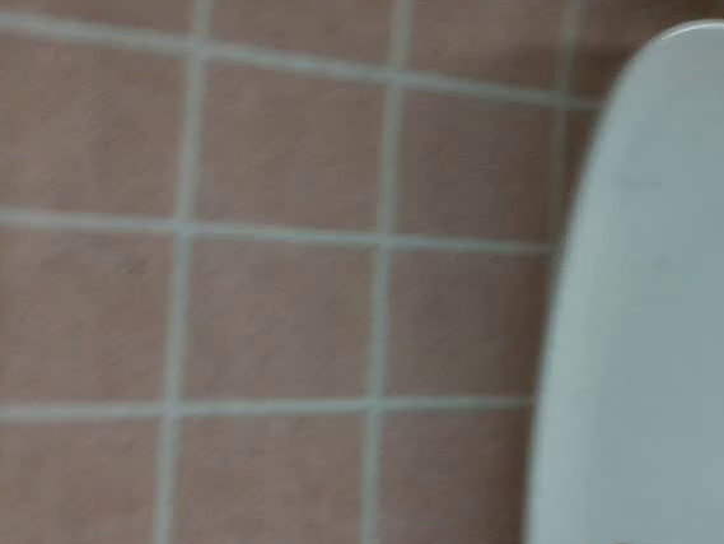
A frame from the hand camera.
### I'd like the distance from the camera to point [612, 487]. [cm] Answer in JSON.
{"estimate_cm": 29.5}

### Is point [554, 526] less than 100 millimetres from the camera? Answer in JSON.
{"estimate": false}

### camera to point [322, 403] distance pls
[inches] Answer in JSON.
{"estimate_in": 11.0}

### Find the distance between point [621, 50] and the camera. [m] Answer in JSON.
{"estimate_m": 0.314}

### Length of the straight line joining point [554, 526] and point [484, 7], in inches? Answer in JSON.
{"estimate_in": 5.3}

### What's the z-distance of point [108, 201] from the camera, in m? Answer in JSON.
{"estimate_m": 0.267}

